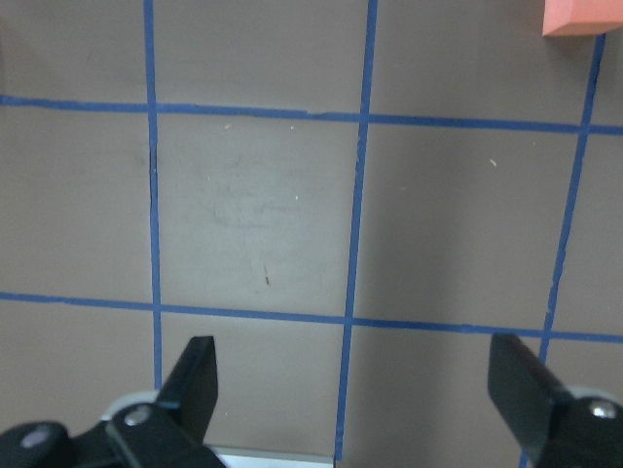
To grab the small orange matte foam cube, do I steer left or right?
Right.

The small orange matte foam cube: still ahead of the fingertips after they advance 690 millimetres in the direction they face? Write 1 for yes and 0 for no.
0

